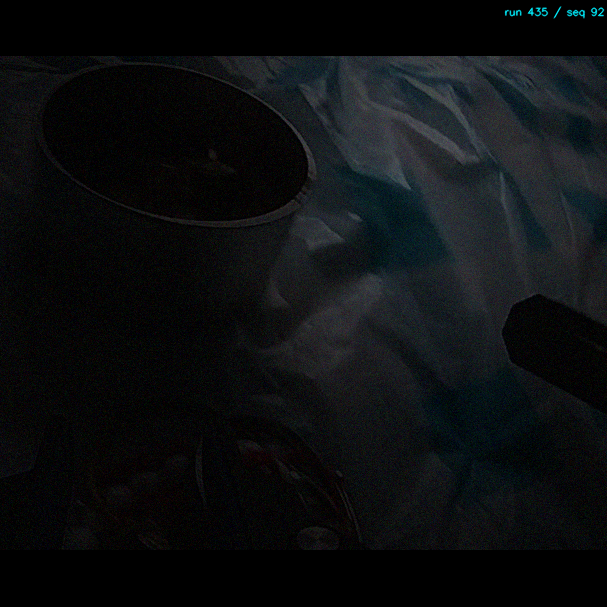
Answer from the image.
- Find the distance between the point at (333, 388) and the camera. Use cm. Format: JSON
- {"value_cm": 20.2}
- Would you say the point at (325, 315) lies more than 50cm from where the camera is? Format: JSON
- {"value": false}
